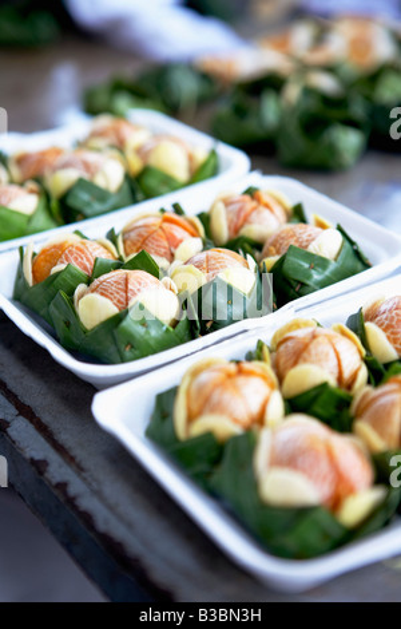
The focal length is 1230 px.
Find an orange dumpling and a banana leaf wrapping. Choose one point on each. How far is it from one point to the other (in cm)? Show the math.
Orange dumpling: at (314, 469), depth ≈ 49.5 cm
Banana leaf wrapping: at (119, 327), depth ≈ 58.9 cm
Gap across the image ≈ 10.2 cm
Depth gap = 58.9 - 49.5 = 9.4 cm
Distance = sqrt(gap across the image^2 + depth gap^2) = sqrt(10.2^2 + 9.4^2) = 13.9 cm
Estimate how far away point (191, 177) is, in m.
0.823
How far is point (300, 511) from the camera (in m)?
0.487
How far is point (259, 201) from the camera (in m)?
0.720
